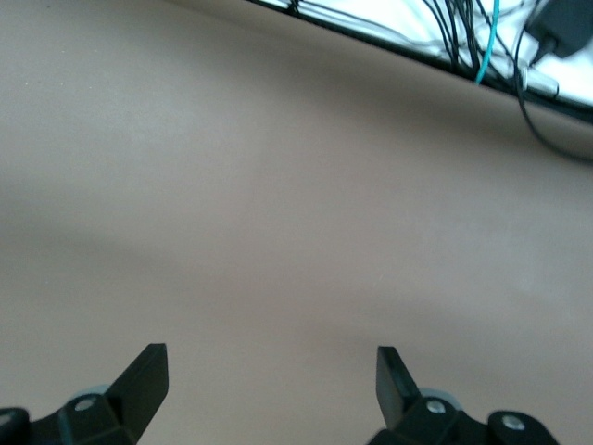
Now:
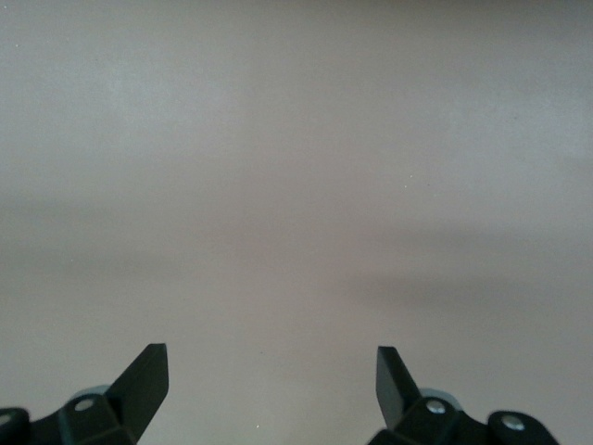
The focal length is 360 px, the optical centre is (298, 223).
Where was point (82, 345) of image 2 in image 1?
[30, 369]
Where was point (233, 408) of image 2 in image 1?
out of view
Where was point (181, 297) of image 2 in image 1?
[144, 341]
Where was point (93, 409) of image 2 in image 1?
on the gripper
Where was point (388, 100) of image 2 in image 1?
[374, 207]
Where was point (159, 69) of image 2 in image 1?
[182, 134]
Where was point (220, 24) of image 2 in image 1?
[245, 111]
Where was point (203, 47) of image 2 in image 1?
[225, 126]
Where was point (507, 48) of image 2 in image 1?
[479, 189]
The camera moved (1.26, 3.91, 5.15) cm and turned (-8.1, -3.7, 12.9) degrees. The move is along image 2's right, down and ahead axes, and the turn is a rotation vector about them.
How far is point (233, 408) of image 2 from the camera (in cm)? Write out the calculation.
Match in image 1: out of view, so can't triangulate
Depth by eye ≈ 60.7 cm
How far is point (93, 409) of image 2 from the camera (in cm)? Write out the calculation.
Match in image 1: it moves with the camera, so can't triangulate
Depth by eye ≈ 10.4 cm
